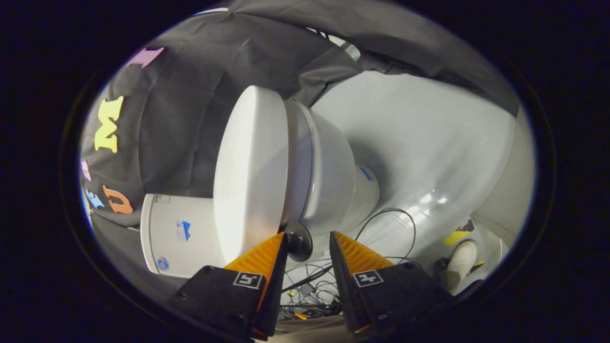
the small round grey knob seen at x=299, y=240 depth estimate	12 cm
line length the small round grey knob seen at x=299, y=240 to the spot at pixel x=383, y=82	68 cm
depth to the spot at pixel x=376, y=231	39 cm
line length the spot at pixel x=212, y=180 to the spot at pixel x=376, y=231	108 cm
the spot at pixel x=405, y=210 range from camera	35 cm
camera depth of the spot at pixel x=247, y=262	9 cm
